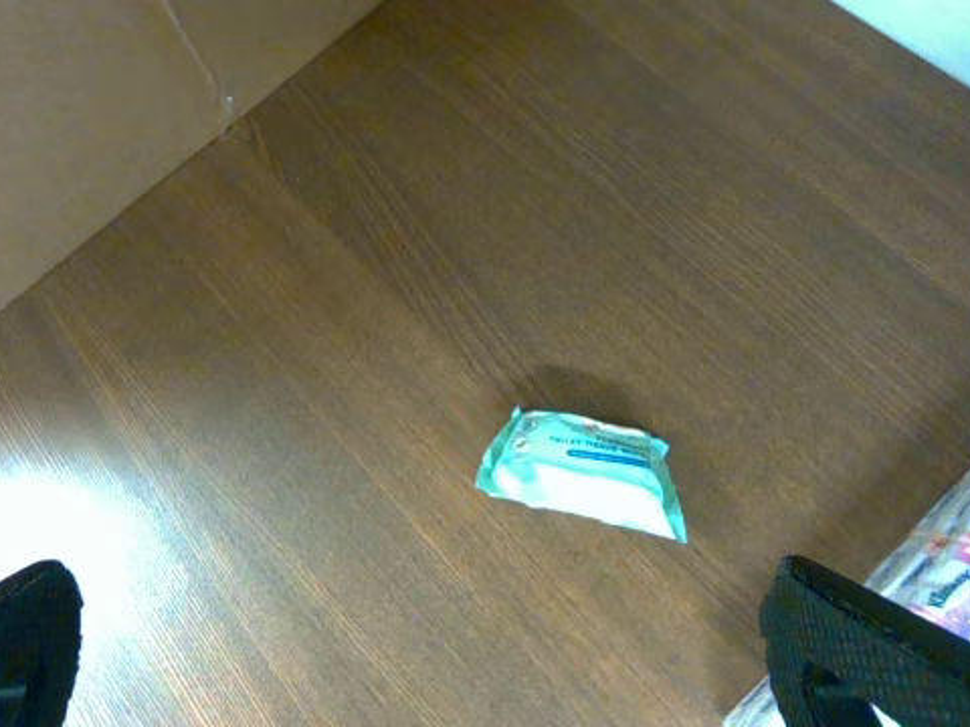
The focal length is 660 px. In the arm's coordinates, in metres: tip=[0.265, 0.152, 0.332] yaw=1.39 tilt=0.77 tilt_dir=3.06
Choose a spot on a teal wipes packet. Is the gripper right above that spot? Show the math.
Teal wipes packet: at (576, 465)
Spot straight below the gripper: (492, 581)
Offset right in the image ~ 0.052 m
Offset up in the image ~ 0.066 m
Image right, in the arm's axes = (cos(yaw), sin(yaw)) = (cos(1.39), sin(1.39)) = (0.180, 0.984)
Image up, in the arm's axes = (-sin(yaw), cos(yaw)) = (-0.984, 0.180)
Move = offset right * image right + offset up * image up = 0.052 * (0.180, 0.984) + 0.066 * (-0.984, 0.180) = (-0.056, 0.063) m
Target = tip + move = (0.265, 0.152) + (-0.056, 0.063) = (0.209, 0.215) m
Distance to move = sqrt((-0.056)**2 + 0.063**2) = 0.084 m
Lined up (within 0.02 m)? 0.084 >= 0.02, so no
